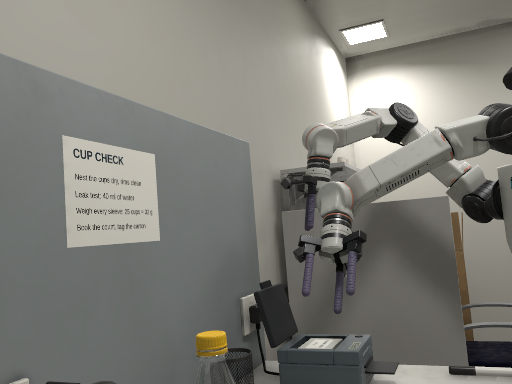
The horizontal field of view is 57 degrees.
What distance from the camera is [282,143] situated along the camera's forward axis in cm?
230.2

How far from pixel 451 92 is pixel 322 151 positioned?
9.386 feet

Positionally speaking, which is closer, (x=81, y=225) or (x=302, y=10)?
(x=81, y=225)

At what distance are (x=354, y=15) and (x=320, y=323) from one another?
2221mm

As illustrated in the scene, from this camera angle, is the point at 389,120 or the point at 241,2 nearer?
the point at 389,120

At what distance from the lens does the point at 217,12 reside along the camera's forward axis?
1.776 m

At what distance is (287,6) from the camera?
2.635 metres

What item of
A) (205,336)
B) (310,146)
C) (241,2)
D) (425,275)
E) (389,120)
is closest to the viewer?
(205,336)

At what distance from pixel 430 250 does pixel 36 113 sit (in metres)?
1.575

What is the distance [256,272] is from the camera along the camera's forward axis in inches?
46.31

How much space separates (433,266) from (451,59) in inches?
98.08

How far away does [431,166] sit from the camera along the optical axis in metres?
1.052

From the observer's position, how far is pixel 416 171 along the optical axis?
3.415 ft

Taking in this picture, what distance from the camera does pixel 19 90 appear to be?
0.579 meters

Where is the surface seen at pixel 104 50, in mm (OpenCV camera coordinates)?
(-368, -343, 1152)

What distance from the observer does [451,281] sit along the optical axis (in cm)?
178.3

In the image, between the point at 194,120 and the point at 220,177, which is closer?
the point at 220,177

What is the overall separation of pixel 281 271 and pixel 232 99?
78.7cm

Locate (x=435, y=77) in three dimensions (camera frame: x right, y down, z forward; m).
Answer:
(1.427, -0.910, 3.775)

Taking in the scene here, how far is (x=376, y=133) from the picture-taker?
1.484 meters

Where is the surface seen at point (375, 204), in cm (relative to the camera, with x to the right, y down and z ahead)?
(48.0, 5.0, 190.7)

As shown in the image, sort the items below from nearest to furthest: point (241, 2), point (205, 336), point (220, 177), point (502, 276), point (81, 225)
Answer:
point (205, 336)
point (81, 225)
point (220, 177)
point (241, 2)
point (502, 276)

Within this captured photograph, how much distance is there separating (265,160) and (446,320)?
37.74 inches
